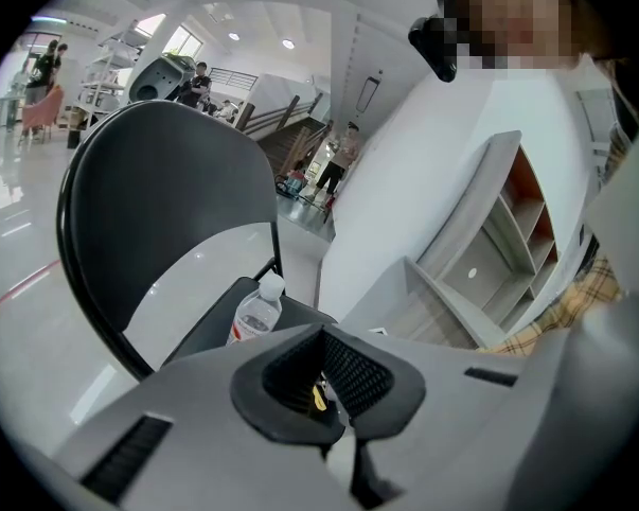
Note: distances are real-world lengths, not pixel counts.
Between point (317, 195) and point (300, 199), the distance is 2.3 feet.
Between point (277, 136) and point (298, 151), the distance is 6.1 feet.
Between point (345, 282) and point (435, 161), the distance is 2.4 feet.
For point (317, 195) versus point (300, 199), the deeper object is point (317, 195).
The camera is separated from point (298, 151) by 9.4 feet.
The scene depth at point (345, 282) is 2.8 feet.
